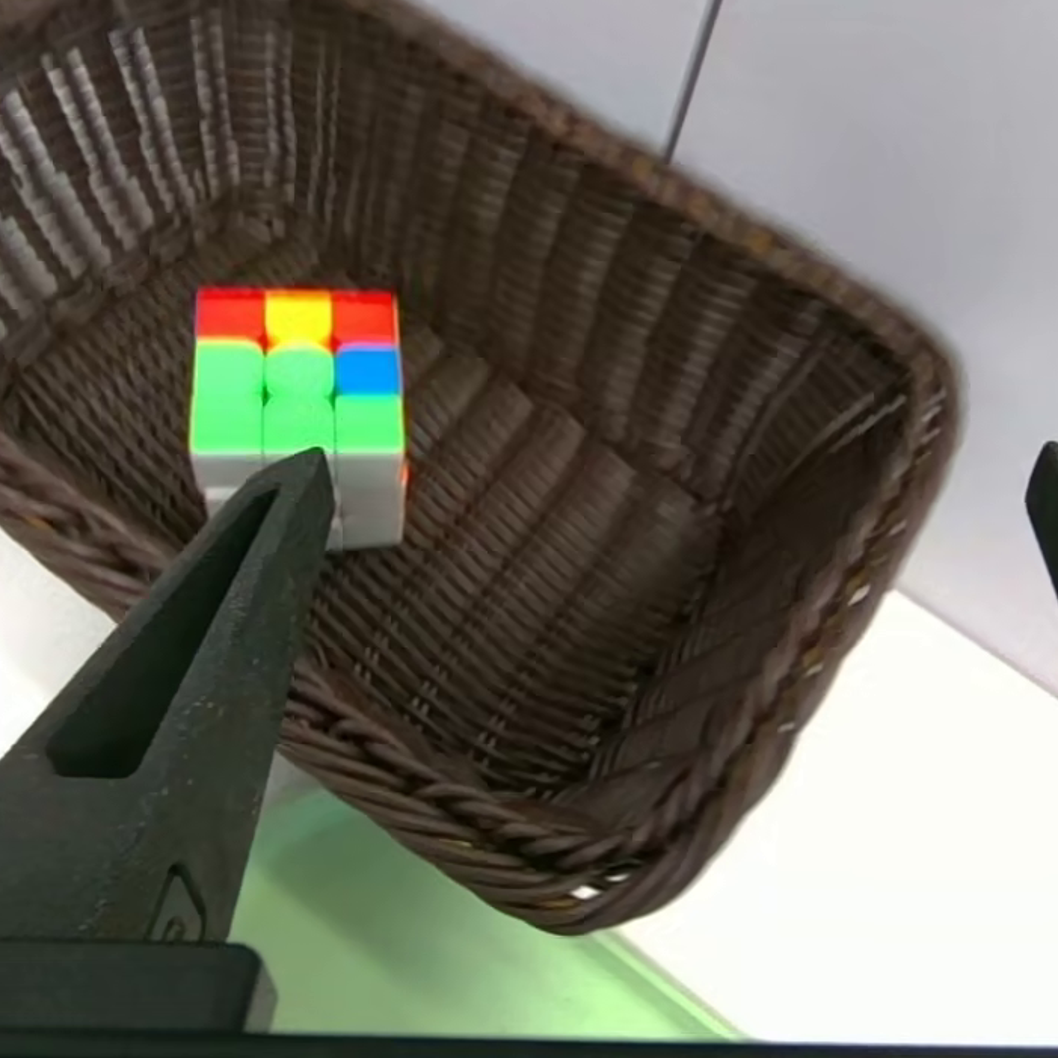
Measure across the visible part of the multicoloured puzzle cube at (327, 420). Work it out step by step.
Actual span ≈ 5.4 cm
Edge pixels: (190, 417), (405, 422)
Span in pixels = √((405 − 190)² + (422 − 417)²) = 215 px
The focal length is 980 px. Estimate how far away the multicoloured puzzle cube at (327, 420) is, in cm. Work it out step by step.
Distance from the camera = focal length × actual span ÷ span in pixels = 980 × 5.4 ÷ 215 = 24.6 cm
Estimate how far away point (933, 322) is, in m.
0.284
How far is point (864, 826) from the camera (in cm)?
30.9
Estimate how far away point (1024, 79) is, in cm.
22.8
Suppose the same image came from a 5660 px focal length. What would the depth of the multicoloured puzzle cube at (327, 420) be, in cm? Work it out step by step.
Distance from the camera = focal length × actual span ÷ span in pixels = 5660 × 5.4 ÷ 215 = 142.2 cm
